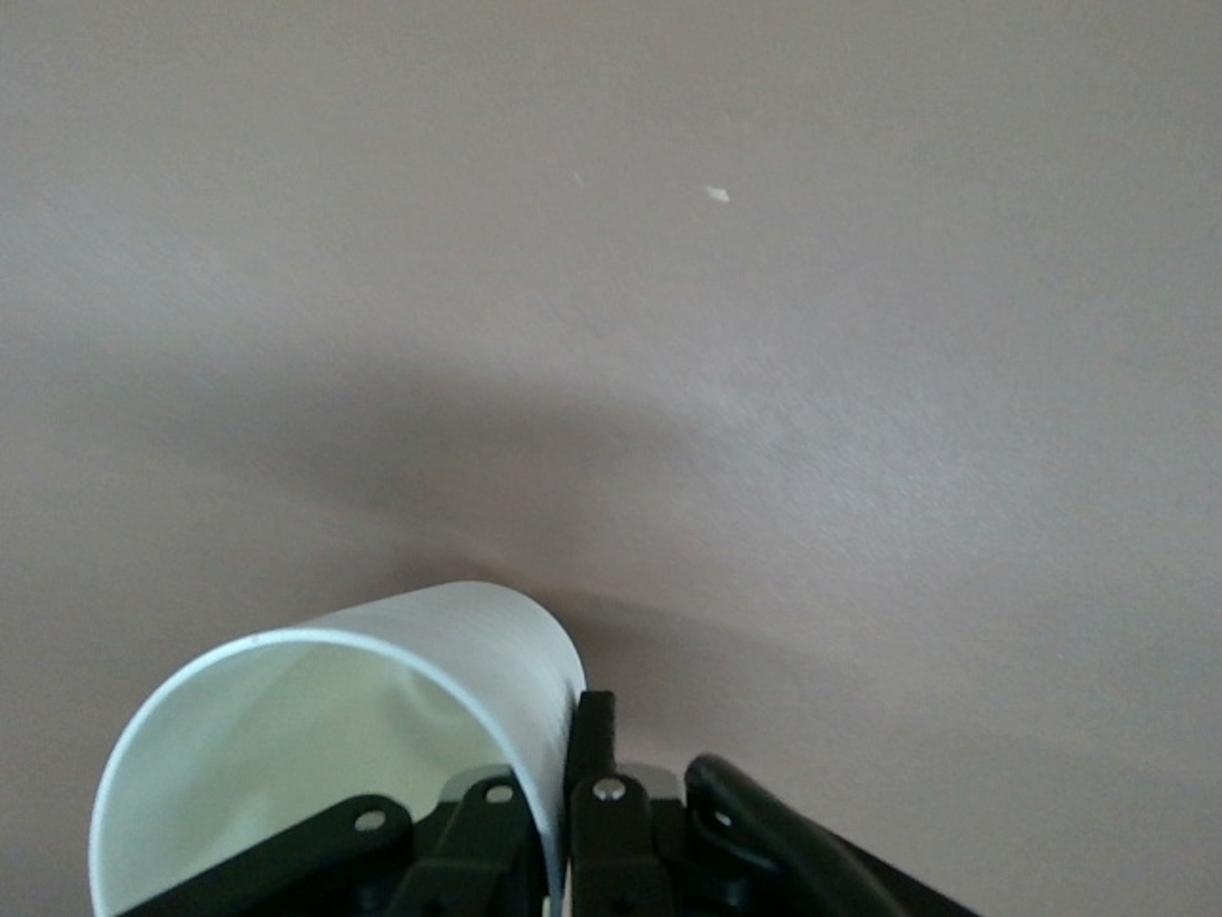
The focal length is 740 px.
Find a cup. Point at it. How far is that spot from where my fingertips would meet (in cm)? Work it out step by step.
Where the fingertips would meet: pixel (566, 730), depth: about 16.4 cm
Cup: pixel (392, 696), depth: about 18.9 cm
Forward = object depth - fingertip depth = 18.9 - 16.4 = 2.5 cm
Right of the fingertips: about -4.7 cm
Down from the fingertips: about 0.1 cm
Straight-line distance = sqrt(forward^2 + right^2 + down^2) = sqrt(2.5^2 + (-4.7)^2 + 0.1^2) = 5.3 cm
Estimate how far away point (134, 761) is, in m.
0.11
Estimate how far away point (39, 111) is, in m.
0.21
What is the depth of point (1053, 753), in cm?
20.9
